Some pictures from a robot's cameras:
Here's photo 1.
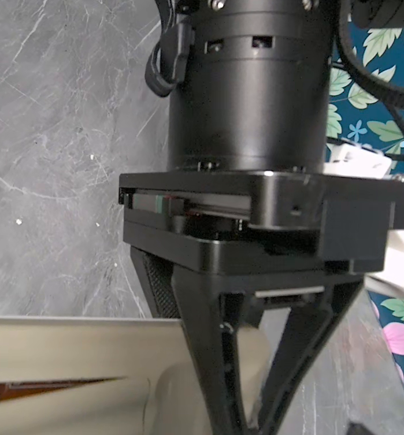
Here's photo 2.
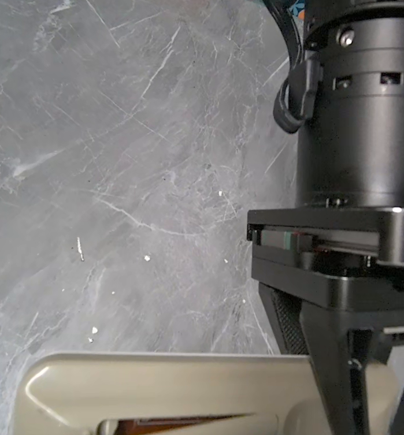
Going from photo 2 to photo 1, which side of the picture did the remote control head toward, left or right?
Left.
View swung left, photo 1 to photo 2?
Yes.
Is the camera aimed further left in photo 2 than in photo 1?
Yes.
